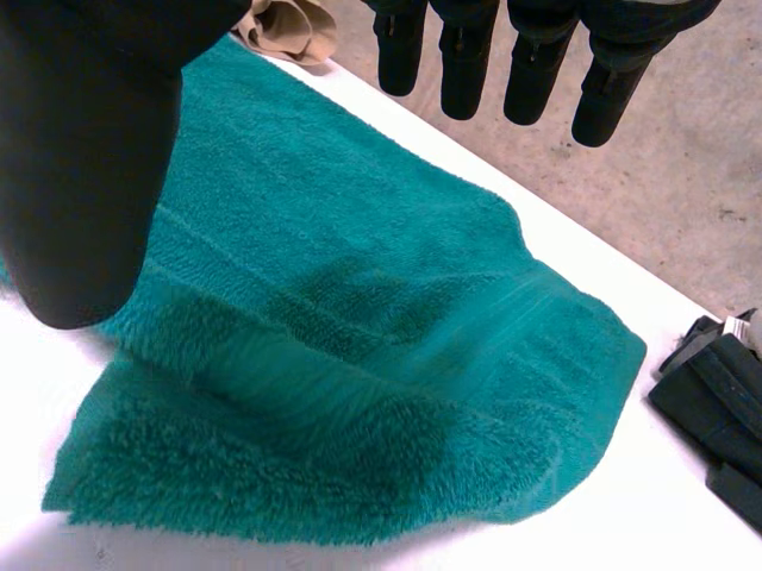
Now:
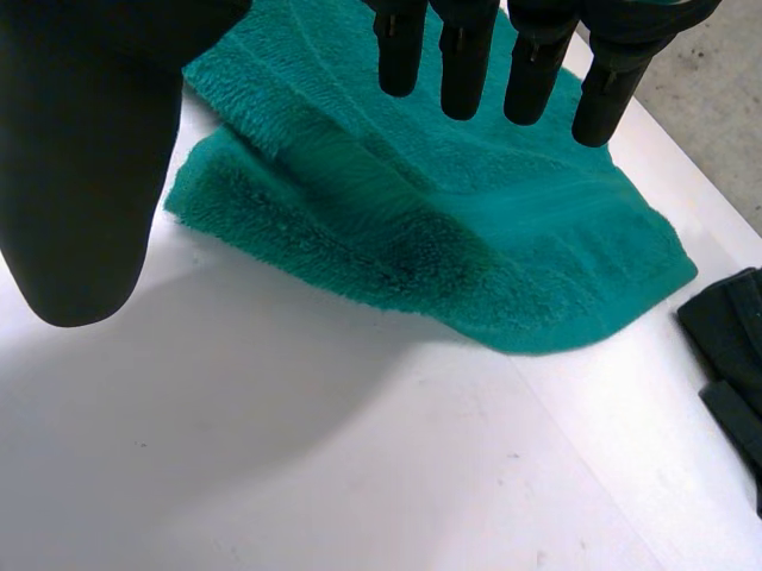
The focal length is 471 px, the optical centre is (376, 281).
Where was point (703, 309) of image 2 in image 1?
[675, 391]
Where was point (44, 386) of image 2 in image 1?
out of view
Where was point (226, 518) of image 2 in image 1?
out of view
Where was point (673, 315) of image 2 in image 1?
[646, 400]
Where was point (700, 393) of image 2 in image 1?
[707, 482]
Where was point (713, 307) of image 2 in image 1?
[685, 387]
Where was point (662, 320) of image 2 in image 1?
[638, 409]
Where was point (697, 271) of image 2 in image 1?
[645, 345]
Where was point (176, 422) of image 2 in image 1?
out of view
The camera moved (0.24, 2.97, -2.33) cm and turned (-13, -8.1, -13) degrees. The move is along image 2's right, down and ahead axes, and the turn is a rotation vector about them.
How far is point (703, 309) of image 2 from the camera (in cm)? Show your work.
Same point in image 1: (675, 391)
Lens distortion: small
With the camera's turn undone = (675, 391) rotated by (13, 8.1, 13) degrees = (738, 364)
Shift in y = 364 − 309 = 55 px
Pixels from centre = 364 − 281 = 83 px
Depth = (focal length × move down − pixels from centre × move ahead) ÷ shift = (471 × 2.97 − 83 × (-2.33)) ÷ 55 = (1398.87 − (-193.39)) ÷ 55 = 1592.26 ÷ 55 = 29.0 cm
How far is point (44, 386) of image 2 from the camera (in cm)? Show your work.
Same point in image 1: out of view, so can't triangulate
Estimated depth ≈ 11.1 cm
